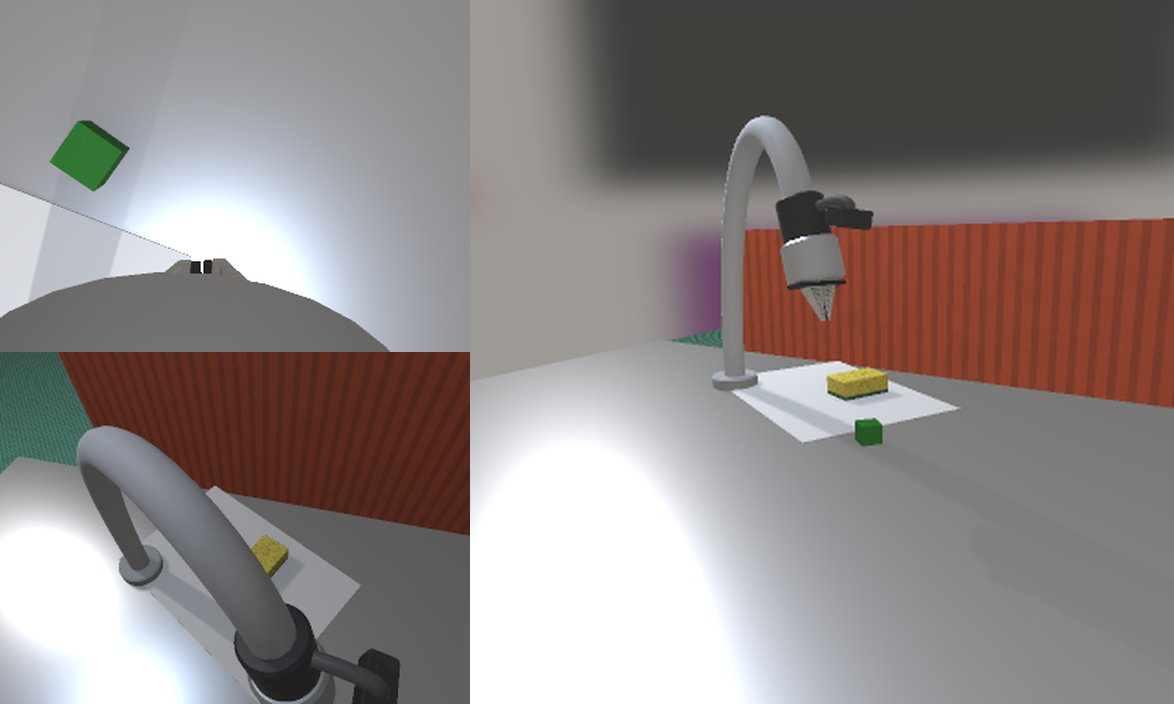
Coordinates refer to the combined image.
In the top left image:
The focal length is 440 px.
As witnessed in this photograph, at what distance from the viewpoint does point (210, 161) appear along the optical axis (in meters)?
0.301

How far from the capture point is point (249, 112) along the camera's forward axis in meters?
0.299

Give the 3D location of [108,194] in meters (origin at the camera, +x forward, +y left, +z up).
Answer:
(0.300, 0.086, -0.013)

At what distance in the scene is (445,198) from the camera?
0.316 meters

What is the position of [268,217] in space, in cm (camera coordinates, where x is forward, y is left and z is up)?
(30.9, -2.4, -3.0)

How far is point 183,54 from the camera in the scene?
0.291m

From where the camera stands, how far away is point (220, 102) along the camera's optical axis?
0.973ft

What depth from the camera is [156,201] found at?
0.303m

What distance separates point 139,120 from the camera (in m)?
0.295

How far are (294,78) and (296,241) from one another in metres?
0.113

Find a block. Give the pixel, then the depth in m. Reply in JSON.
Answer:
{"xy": [89, 155], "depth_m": 0.267}

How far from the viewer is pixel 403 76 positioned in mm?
302
